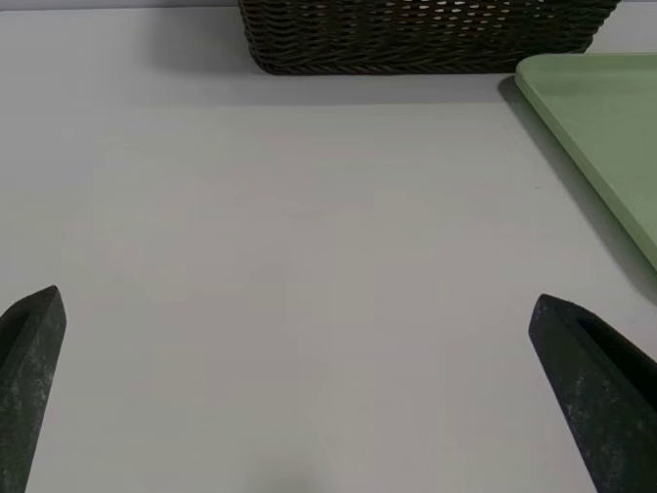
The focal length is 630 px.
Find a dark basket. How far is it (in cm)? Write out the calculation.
Pixel: (333, 21)
Endpoints: (243, 22), (602, 22)
Size in pixels = 602 - 243 = 359 px
Actual size ≈ 24.1 cm
Depth = focal length · actual size / size in pixels = 630 · 24.1 / 359 = 42.3 cm
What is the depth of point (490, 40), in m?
0.426
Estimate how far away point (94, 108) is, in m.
0.417
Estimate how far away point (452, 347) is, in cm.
24.6
